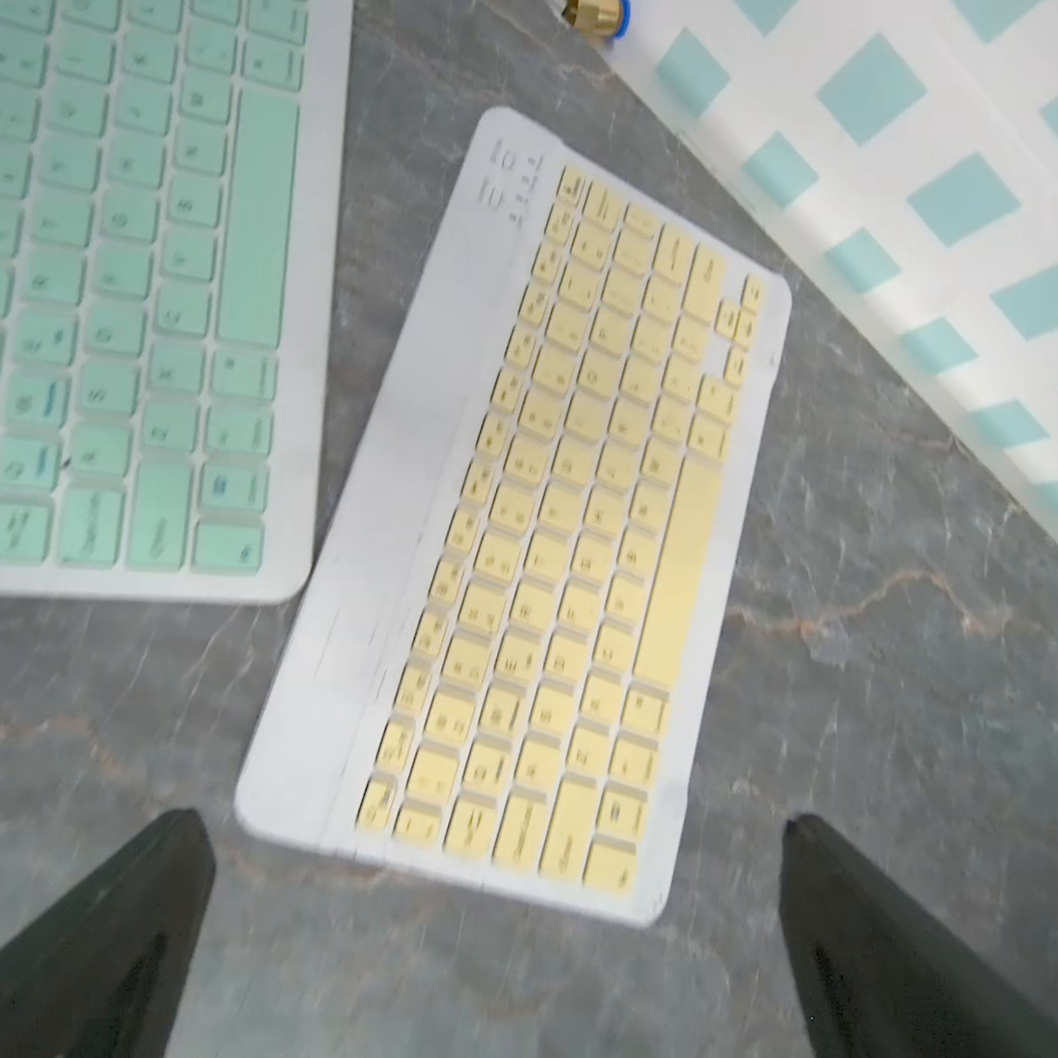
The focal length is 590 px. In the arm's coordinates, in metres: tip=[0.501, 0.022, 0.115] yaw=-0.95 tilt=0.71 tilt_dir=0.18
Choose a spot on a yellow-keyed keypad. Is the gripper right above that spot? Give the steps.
Yellow-keyed keypad: at (552, 550)
Spot straight below the gripper: (383, 735)
Error right in the picture ≈ 0.058 m
Error up in the picture ≈ 0.056 m
Picture right, in the arm's axes = (cos(yaw), sin(yaw)) = (cos(-0.95), sin(-0.95)) = (0.582, -0.813)
Picture up, in the arm's axes = (-sin(yaw), cos(yaw)) = (0.813, 0.582)
Move = error right × picture right + error up × picture up = 0.058 × (0.582, -0.813) + 0.056 × (0.813, 0.582) = (0.079, -0.015) m
Goal = tip + move = (0.501, 0.022) + (0.079, -0.015) = (0.580, 0.007) m
Length of the move = √(0.079² + (-0.015)²) = 0.080 m
Lined up (within 0.02 m)? 0.080 ≥ 0.02, so no
